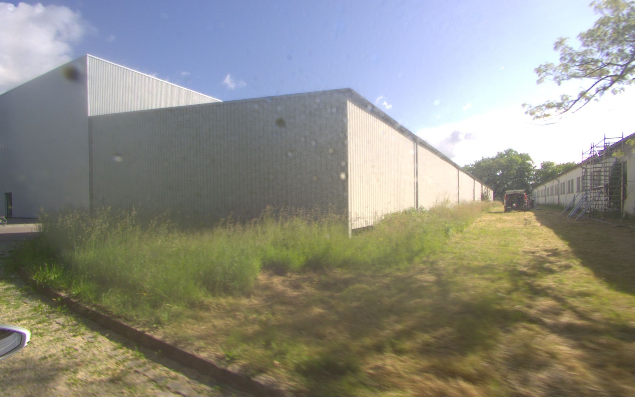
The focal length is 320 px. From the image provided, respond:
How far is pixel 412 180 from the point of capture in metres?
15.2

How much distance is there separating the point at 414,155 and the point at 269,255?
38.2 feet

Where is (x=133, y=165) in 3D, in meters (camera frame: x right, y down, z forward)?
(-8.28, -1.67, 14.61)

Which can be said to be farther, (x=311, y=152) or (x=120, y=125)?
(x=120, y=125)

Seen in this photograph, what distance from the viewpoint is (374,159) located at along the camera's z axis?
36.1 feet

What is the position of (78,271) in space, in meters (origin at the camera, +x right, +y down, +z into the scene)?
(-4.55, 1.21, 6.17)

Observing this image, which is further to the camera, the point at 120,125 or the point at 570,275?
the point at 120,125

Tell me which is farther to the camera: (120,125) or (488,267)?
(120,125)

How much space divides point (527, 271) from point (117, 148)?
16568 mm

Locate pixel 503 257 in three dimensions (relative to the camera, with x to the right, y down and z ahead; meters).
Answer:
(4.23, 1.17, 7.38)

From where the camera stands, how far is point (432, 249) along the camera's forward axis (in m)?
7.79

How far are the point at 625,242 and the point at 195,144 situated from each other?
14998mm

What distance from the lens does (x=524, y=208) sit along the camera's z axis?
1174 inches

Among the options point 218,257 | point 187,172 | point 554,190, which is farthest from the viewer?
point 554,190

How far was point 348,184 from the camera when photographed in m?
9.31

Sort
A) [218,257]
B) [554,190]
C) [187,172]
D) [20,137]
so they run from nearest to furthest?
[218,257] < [187,172] < [20,137] < [554,190]

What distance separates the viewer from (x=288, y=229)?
771 cm

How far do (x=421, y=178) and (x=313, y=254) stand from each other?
11993 mm

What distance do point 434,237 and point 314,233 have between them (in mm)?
3088

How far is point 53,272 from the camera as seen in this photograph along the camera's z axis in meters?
6.11

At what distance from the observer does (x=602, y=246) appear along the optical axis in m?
9.21

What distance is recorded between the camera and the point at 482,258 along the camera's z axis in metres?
7.38

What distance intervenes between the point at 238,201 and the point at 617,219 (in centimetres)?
2203
